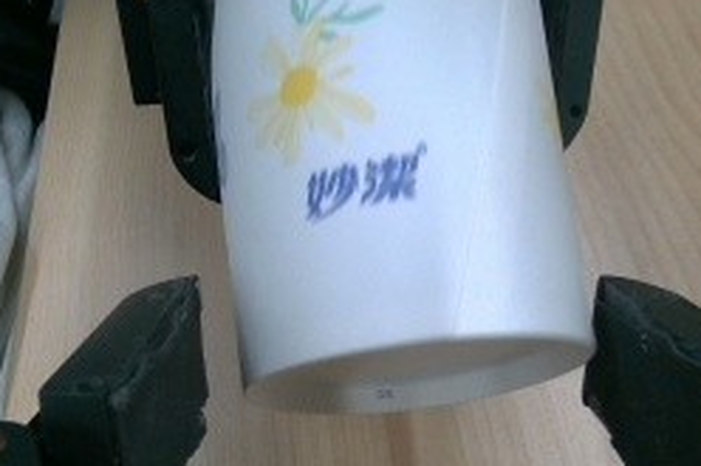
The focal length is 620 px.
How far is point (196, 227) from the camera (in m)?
0.21
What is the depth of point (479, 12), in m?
0.08
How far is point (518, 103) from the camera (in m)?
0.09
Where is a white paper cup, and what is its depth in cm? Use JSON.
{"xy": [411, 306], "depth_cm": 7.9}
